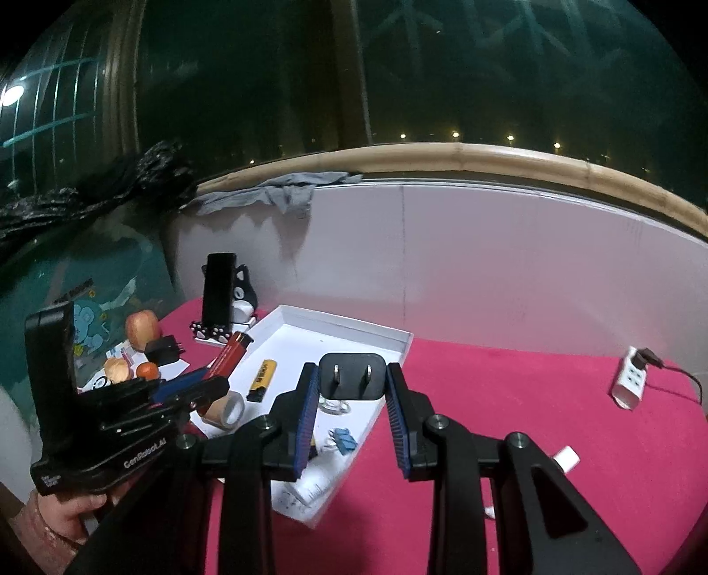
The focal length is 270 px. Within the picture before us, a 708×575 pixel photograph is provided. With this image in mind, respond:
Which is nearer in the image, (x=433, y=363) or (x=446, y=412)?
(x=446, y=412)

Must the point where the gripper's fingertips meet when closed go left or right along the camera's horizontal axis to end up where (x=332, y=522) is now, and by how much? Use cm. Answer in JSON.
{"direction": "left", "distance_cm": 2.1}

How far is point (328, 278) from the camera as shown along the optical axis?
46.6 cm

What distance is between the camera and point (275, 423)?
0.080 metres

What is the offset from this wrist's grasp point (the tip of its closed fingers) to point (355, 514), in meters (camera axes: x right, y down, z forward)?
(0.003, 0.180, 0.082)

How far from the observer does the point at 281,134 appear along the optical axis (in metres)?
0.552

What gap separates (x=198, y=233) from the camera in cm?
53.4

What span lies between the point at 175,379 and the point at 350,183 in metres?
0.349

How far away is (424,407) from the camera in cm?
9.1

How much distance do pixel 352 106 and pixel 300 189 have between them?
19.4cm

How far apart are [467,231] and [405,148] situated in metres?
0.150

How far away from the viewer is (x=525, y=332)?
0.371 metres

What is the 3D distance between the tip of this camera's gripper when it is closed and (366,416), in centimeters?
22.6

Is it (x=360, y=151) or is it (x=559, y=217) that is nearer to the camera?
(x=559, y=217)

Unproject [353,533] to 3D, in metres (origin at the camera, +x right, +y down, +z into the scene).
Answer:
(0.002, 0.228, 0.192)

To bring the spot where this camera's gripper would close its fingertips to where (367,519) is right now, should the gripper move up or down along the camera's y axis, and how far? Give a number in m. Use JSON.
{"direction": "down", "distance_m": 0.183}

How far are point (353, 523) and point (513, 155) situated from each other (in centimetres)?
48.8

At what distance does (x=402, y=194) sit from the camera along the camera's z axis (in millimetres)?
354

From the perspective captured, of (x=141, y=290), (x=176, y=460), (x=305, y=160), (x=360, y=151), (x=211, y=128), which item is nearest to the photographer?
(x=176, y=460)

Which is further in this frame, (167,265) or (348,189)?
(167,265)

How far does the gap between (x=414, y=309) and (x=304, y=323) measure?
0.199m

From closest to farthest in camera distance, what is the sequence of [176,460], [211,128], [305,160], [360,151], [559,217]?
1. [176,460]
2. [559,217]
3. [360,151]
4. [305,160]
5. [211,128]

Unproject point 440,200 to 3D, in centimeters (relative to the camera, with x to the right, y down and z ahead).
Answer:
(12.1, -13.3, 33.8)

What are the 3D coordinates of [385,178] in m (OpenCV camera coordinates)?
(0.051, -0.184, 0.385)

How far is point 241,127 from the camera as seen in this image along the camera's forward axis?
1.893 feet

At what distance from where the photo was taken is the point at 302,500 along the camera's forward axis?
0.693 ft

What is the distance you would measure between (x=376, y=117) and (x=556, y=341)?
516mm
